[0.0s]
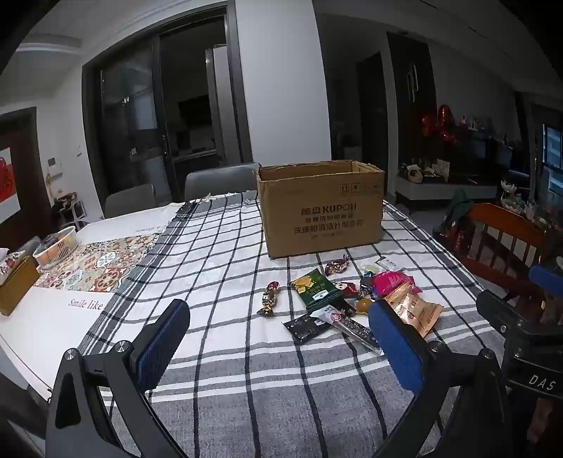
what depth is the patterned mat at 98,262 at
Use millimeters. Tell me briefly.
477 mm, roughly.
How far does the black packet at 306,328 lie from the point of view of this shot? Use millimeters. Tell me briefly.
About 256 mm from the camera.
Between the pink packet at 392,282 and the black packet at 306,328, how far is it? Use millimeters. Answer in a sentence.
They're about 141 mm apart.
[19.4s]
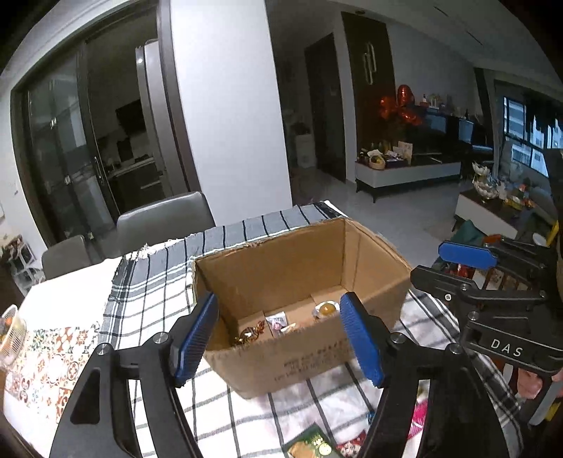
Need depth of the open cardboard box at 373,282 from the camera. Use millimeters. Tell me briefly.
Roughly 290 mm.
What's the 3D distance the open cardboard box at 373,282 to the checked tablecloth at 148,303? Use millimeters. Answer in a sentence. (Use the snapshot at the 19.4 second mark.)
My estimate is 457 mm.
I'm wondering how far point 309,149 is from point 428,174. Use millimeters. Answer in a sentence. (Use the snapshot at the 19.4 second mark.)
My estimate is 1917 mm.
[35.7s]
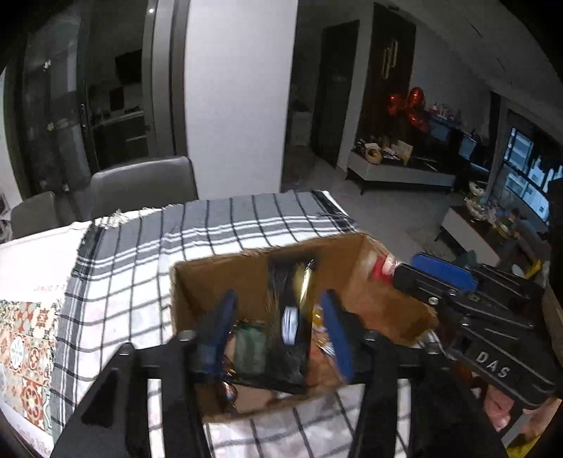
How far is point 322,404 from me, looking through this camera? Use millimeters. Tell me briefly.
Depth: 221 mm.
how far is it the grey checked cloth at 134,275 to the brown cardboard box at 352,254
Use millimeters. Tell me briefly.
Just about 390 mm.
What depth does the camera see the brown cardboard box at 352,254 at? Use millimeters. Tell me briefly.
About 273 mm.
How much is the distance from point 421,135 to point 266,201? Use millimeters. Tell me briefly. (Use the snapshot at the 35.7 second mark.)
Around 2802 mm.
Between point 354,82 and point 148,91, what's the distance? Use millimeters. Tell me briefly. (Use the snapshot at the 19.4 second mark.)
approx 2028 mm
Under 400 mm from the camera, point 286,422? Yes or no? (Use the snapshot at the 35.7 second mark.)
Yes
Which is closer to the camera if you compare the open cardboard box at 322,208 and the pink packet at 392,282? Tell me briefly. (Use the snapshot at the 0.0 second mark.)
The pink packet, it seems.
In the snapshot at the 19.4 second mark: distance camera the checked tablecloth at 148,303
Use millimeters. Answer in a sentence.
I'd say 411 mm.
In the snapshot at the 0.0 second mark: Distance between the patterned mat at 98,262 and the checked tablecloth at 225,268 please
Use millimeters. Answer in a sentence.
It's about 442 mm.
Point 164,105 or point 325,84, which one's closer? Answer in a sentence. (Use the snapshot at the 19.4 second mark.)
Pretty sure it's point 164,105.
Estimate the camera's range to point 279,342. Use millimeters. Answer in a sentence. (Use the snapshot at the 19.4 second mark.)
The camera is 169 mm from point 279,342.
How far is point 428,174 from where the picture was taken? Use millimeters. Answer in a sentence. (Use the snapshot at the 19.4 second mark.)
I'd say 2234 mm.
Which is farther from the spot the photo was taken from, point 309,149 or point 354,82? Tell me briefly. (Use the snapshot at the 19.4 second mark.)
Point 309,149.
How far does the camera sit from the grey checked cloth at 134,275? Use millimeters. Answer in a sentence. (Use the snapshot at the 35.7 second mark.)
The camera is 350 mm from the grey checked cloth at 134,275.
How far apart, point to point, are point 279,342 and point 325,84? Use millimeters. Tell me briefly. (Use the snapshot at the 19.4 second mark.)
Just about 3177 mm.
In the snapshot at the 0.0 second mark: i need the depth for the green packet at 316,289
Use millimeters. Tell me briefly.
Somewhere near 291 mm.
